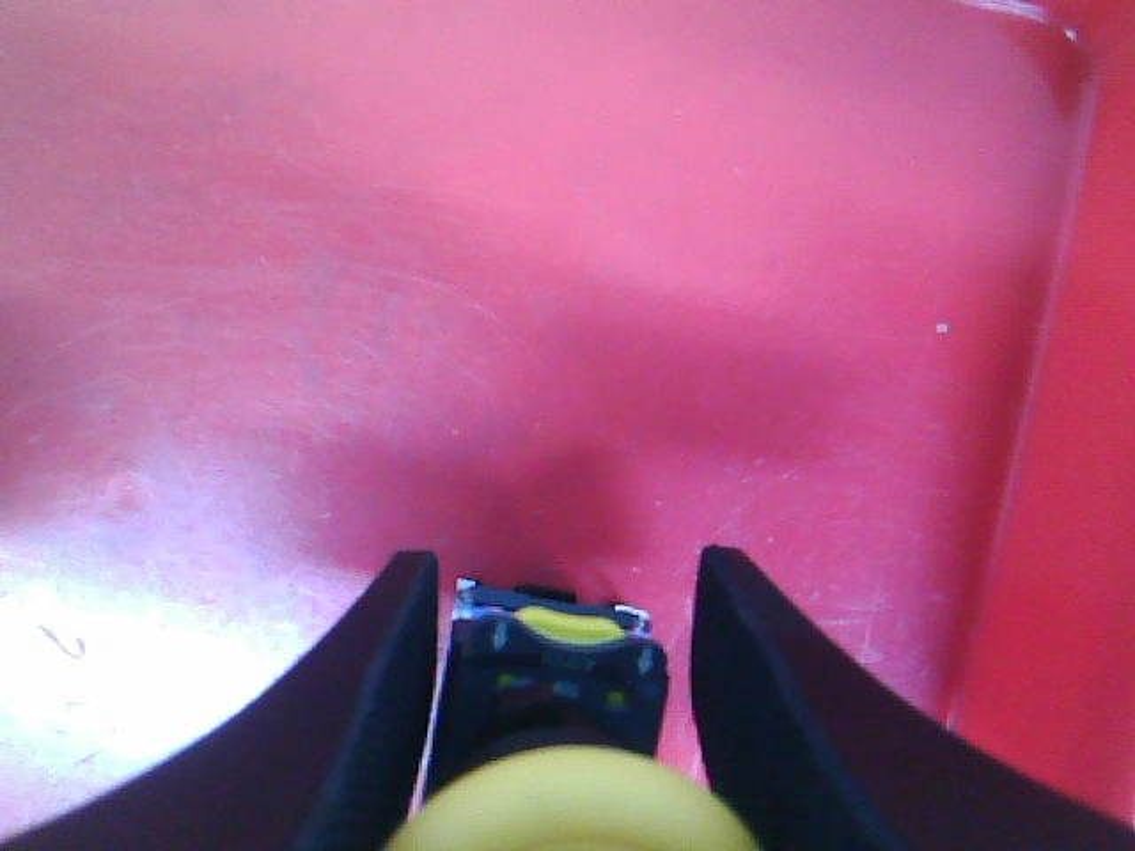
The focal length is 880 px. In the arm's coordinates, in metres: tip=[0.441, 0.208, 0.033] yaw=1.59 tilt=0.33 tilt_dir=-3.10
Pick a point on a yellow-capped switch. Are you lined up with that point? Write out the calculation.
Yellow-capped switch: pixel (555, 708)
Where the gripper would land: (566, 618)
Error right in the image: about -0.001 m
Error up in the image: about -0.006 m
Image right, in the arm's axes = (cos(yaw), sin(yaw)) = (cos(1.59), sin(1.59)) = (-0.019, 1.000)
Image up, in the arm's axes = (-sin(yaw), cos(yaw)) = (-1.000, -0.019)
Move = error right * image right + error up * image up = -0.001 * (-0.019, 1.000) + (-0.006) * (-1.000, -0.019) = (0.006, -0.001) m
New position = tip + move = (0.441, 0.208) + (0.006, -0.001) = (0.447, 0.207) m
Distance to move = sqrt(0.006^2 + (-0.001)^2) = 0.006 m
Lined up (within 0.02 m)? 0.006 < 0.02, so yes
